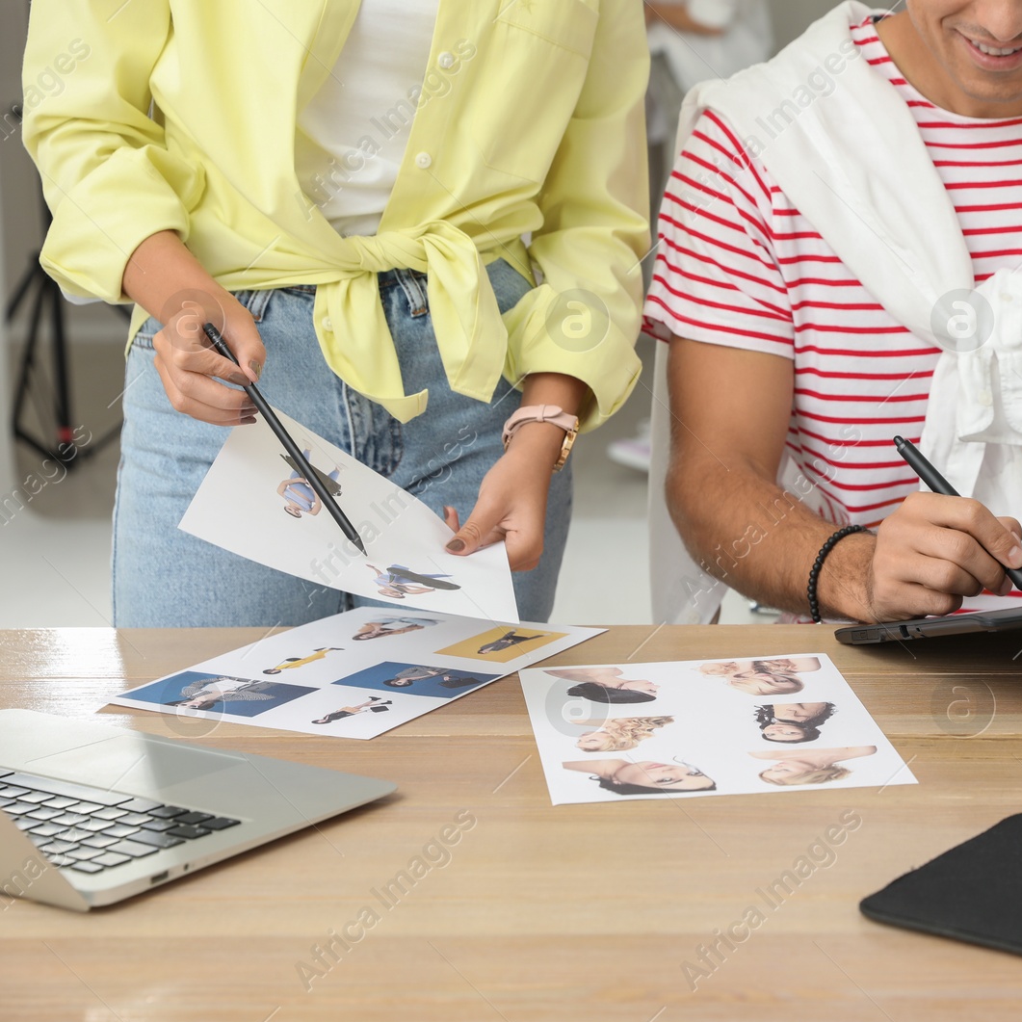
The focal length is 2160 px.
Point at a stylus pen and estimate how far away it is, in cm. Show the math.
Position in the image: (290, 446)
Opposite edges: (207, 326), (367, 554)
Size in pixels = sqrt((367 - 207)**2 + (554 - 326)**2) = 279 px
Actual size ~ 17.6 cm
Depth = focal length * actual size / size in pixels = 2160 * 17.6 / 279 = 136.3 cm
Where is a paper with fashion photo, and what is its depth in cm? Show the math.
Position in the image: (353, 672)
Opposite edges: (117, 704), (598, 631)
Size in pixels = sqrt((598 - 117)**2 + (704 - 631)**2) = 487 px
Actual size ~ 31.0 cm
Depth = focal length * actual size / size in pixels = 2160 * 31.0 / 487 = 137.5 cm
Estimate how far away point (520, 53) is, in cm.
158.2
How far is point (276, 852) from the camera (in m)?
1.108
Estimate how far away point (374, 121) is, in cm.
159.3
